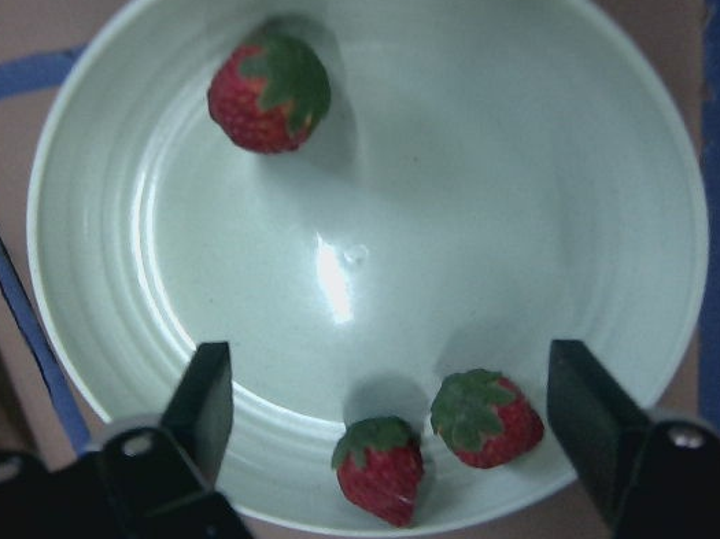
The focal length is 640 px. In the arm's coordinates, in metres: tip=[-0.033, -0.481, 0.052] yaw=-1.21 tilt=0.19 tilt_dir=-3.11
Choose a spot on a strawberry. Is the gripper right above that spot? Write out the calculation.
Strawberry: at (377, 457)
Where the gripper would land: (392, 264)
Error right in the image ~ -0.004 m
Error up in the image ~ -0.062 m
Image right, in the arm's axes = (cos(yaw), sin(yaw)) = (cos(-1.21), sin(-1.21)) = (0.353, -0.936)
Image up, in the arm's axes = (-sin(yaw), cos(yaw)) = (0.936, 0.353)
Move = error right * image right + error up * image up = -0.004 * (0.353, -0.936) + (-0.062) * (0.936, 0.353) = (-0.059, -0.018) m
New position = tip + move = (-0.033, -0.481) + (-0.059, -0.018) = (-0.092, -0.499) m
Distance to move = sqrt((-0.059)**2 + (-0.018)**2) = 0.062 m
Lined up (within 0.02 m)? 0.062 >= 0.02, so no
